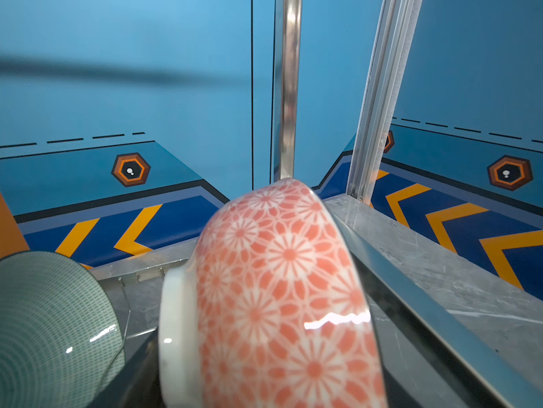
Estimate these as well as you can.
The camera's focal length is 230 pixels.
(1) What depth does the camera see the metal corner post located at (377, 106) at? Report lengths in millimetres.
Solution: 465 millimetres, roughly.
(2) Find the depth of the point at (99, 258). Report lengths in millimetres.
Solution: The depth is 322 millimetres.
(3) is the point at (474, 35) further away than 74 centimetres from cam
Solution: no
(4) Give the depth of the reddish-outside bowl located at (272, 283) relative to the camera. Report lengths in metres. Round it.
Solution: Roughly 0.06 metres from the viewpoint.
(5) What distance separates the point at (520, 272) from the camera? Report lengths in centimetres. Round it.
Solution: The camera is 36 centimetres from the point at (520, 272).
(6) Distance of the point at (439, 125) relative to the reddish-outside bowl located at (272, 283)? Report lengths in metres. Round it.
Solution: That's roughly 0.47 metres.
